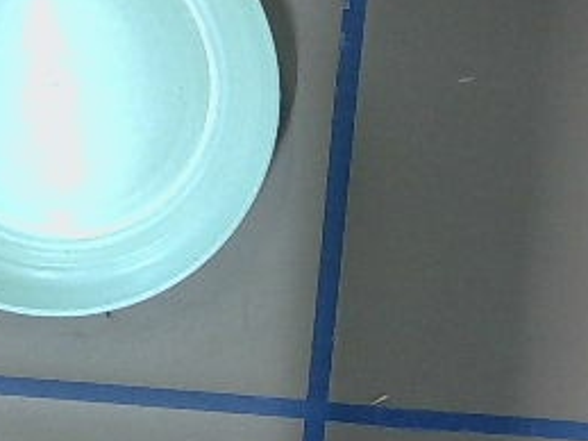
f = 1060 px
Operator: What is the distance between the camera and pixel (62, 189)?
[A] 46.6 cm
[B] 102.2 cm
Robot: [A] 46.6 cm
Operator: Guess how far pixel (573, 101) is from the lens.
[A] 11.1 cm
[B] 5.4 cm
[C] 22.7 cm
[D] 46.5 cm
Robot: [D] 46.5 cm
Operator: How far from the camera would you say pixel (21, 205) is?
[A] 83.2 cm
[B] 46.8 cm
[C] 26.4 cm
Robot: [B] 46.8 cm
